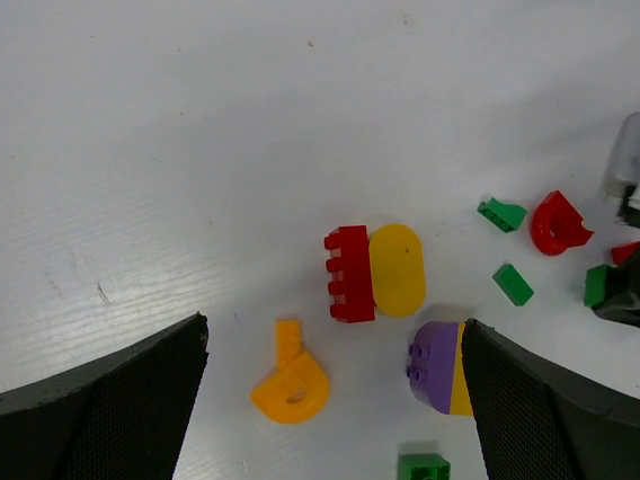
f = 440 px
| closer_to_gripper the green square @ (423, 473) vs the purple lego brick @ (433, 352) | the purple lego brick |
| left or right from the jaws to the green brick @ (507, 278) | right |
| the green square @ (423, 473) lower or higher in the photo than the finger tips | lower |
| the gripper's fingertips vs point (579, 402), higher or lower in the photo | higher |
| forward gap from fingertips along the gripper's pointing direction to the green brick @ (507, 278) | 14 centimeters |
